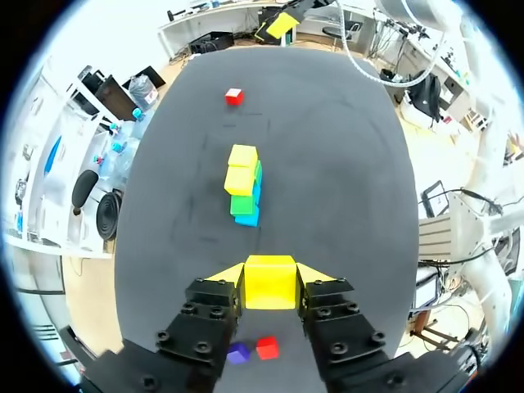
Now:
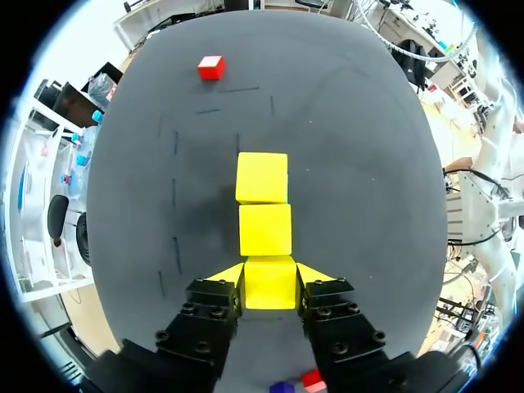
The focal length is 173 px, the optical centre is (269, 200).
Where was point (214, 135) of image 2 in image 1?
[230, 142]
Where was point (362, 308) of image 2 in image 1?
hidden
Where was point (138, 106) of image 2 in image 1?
[181, 114]
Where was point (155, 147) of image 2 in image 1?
[191, 144]
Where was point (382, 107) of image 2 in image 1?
[358, 130]
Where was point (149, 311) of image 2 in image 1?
[155, 254]
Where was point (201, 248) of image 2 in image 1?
[207, 209]
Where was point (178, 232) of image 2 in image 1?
[195, 198]
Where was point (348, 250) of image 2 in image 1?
[307, 228]
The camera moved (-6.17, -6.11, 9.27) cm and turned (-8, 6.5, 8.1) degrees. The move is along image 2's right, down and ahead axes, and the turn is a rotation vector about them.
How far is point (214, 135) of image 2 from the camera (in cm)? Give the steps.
Same point in image 1: (230, 142)
Lens distortion: too large to triangulate
Depth ≈ 19.8 cm
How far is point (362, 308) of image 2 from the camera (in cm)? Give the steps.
Same point in image 1: hidden, so can't triangulate
Depth ≈ 17.8 cm
